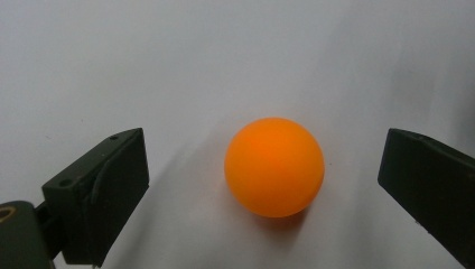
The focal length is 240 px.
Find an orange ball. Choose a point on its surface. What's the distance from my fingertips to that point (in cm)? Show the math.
Where the fingertips would meet: pixel (259, 148), depth ≈ 11.2 cm
Orange ball: pixel (275, 167), depth ≈ 8.3 cm
Ahead = object depth - fingertip depth = 8.3 - 11.2 = -2.9 cm
Right of the fingertips ≈ 0.2 cm
Down from the fingertips ≈ 0.5 cm
Distance = √(ahead² + right² + down²) = √((-2.9)² + 0.2² + 0.5²) = 2.9 cm
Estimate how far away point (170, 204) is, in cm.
10.7
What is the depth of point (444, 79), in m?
0.168
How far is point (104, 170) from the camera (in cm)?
6.7
